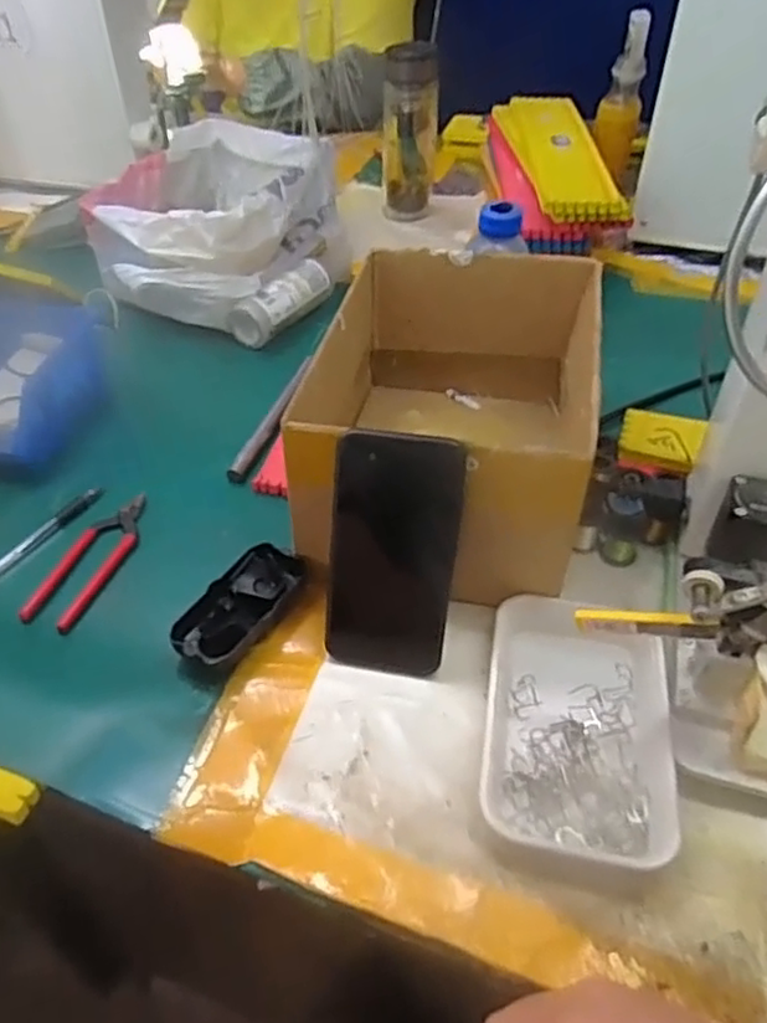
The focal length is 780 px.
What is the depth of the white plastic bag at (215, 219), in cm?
94.5
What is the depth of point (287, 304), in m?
0.845
